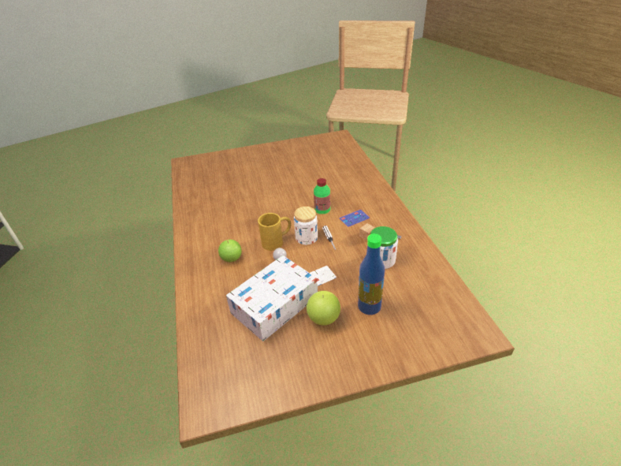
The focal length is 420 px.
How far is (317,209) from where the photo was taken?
1.383m

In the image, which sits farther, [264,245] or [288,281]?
[264,245]

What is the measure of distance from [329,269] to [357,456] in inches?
26.53

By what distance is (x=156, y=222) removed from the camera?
94.50 inches

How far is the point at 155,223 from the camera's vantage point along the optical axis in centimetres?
239.5

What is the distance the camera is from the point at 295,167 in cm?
162.2

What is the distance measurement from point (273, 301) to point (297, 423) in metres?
0.688

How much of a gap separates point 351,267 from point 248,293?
0.314 meters

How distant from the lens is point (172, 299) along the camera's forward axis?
1.949 metres

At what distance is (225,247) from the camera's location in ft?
3.912

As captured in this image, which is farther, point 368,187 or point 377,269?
point 368,187

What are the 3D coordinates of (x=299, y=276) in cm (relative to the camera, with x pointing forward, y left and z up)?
(107.7, 2.9, -11.2)

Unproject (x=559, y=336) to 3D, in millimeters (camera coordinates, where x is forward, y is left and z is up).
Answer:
(1710, -1012, -421)

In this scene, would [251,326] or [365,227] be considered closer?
[251,326]

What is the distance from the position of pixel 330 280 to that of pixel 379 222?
296mm

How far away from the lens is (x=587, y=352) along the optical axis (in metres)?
1.650

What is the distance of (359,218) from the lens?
1.360m
